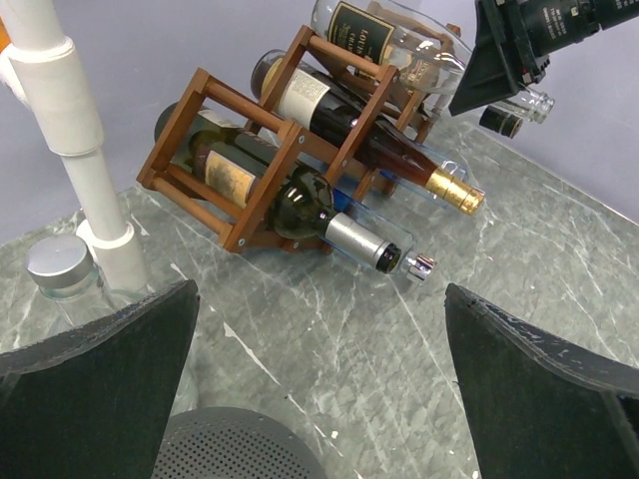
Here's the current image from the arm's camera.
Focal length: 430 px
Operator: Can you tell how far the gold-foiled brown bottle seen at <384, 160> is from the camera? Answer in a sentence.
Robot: From the viewpoint of this photo, the gold-foiled brown bottle seen at <384, 160> is 50.9 centimetres away.
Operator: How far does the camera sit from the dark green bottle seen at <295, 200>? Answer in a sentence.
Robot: Measured from the camera, the dark green bottle seen at <295, 200> is 40.7 centimetres away.
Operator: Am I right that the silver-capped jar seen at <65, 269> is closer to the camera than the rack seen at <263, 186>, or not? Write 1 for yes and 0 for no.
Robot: 1
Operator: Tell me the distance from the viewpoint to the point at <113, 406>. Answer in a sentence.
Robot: The z-distance from the camera to the point at <113, 406> is 9.7 centimetres.
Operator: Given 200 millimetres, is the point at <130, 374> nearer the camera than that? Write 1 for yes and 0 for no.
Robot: 1
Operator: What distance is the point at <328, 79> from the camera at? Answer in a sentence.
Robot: The distance from the camera to the point at <328, 79> is 52.4 centimetres.
